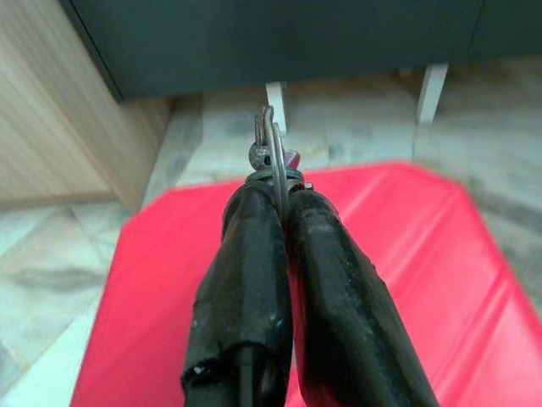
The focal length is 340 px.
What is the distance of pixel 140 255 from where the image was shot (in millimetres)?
253

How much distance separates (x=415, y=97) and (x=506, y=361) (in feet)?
3.217

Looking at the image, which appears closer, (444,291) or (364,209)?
(444,291)

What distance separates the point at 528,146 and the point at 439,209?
2.661 ft

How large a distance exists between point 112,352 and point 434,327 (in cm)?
19.1

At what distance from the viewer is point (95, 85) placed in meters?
0.745

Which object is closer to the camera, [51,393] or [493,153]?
[51,393]

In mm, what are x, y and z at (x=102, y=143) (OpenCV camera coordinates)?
(-367, -129, 758)

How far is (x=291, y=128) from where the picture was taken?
3.293 ft

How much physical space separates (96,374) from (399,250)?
201mm

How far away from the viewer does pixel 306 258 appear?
0.064 metres

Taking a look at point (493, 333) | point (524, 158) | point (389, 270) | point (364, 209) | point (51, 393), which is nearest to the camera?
point (493, 333)

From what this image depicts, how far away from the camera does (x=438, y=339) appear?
7.23 inches

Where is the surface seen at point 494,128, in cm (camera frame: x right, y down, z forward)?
(59.6, -19.2, 88.6)

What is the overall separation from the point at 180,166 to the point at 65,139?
1.080ft

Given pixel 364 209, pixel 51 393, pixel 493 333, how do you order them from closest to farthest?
pixel 493 333 → pixel 364 209 → pixel 51 393

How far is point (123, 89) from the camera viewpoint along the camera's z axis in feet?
2.600

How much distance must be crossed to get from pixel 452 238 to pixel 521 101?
0.966 metres

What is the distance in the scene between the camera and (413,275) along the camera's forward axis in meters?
0.210

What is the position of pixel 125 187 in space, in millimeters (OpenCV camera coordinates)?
(-348, -33, 834)

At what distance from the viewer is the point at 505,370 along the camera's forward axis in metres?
0.170

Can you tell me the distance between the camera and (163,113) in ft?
3.467

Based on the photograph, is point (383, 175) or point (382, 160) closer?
point (383, 175)
